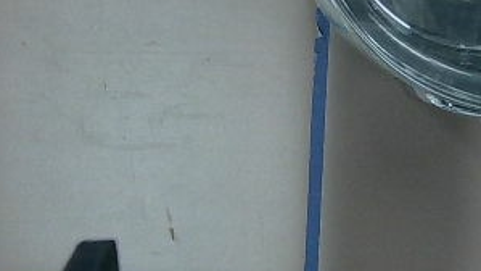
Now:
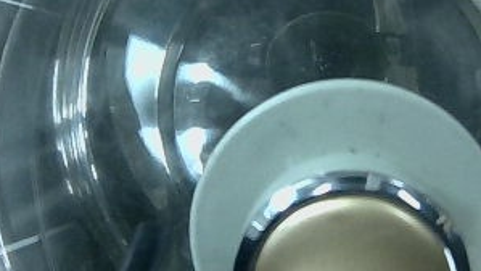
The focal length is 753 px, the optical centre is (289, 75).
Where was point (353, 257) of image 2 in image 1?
out of view
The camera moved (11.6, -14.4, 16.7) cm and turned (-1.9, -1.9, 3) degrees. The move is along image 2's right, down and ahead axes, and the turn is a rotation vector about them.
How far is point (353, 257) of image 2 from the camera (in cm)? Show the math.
Same point in image 1: out of view, so can't triangulate
Estimated depth ~ 13.3 cm
